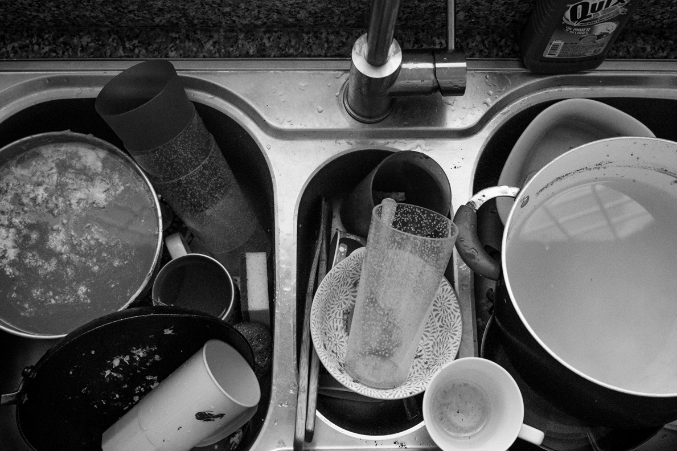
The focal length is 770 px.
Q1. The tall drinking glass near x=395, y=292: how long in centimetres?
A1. 15.6 centimetres.

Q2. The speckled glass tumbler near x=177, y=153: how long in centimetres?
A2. 20.2 centimetres.

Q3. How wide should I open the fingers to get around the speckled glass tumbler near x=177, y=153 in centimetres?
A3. 7.1 centimetres.

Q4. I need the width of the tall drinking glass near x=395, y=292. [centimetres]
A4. 6.4 centimetres.

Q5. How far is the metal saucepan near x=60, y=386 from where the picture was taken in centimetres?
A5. 72.1 centimetres.

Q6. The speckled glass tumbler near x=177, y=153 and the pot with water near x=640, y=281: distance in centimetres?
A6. 45.9 centimetres.

